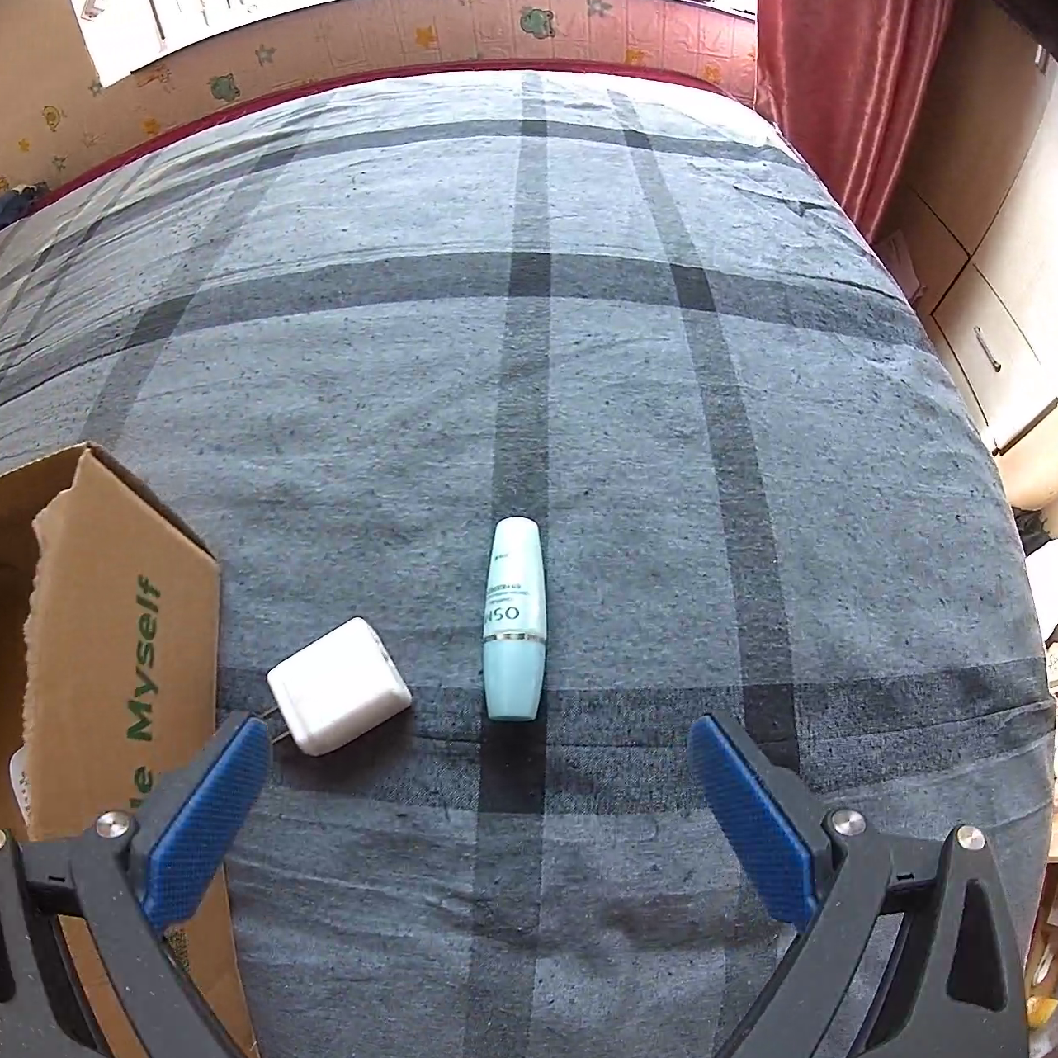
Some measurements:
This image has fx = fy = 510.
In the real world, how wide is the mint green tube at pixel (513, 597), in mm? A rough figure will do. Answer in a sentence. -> To fit around the mint green tube at pixel (513, 597), the fingers should spread 25 millimeters.
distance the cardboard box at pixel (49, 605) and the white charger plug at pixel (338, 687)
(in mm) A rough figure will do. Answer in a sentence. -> A string stretched from the cardboard box at pixel (49, 605) to the white charger plug at pixel (338, 687) would measure 119 millimeters.
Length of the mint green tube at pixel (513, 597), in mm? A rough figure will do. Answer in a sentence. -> Lengthwise, the mint green tube at pixel (513, 597) comes in at around 89 millimeters.
